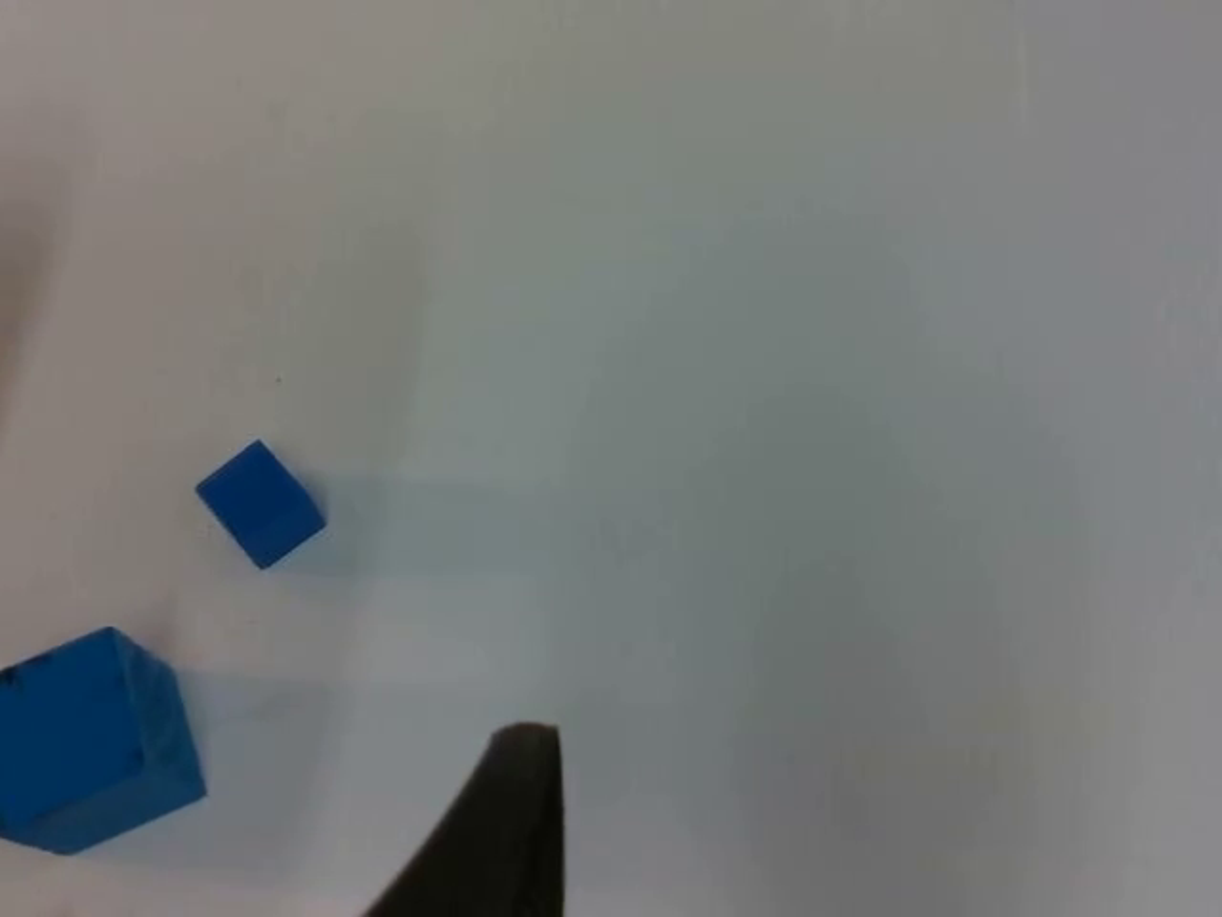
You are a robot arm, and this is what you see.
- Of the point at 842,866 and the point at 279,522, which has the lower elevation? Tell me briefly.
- The point at 842,866 is lower.
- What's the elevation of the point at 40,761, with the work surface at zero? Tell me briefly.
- It's 4.9 centimeters up.
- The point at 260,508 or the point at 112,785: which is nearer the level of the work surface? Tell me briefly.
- It's the point at 260,508.
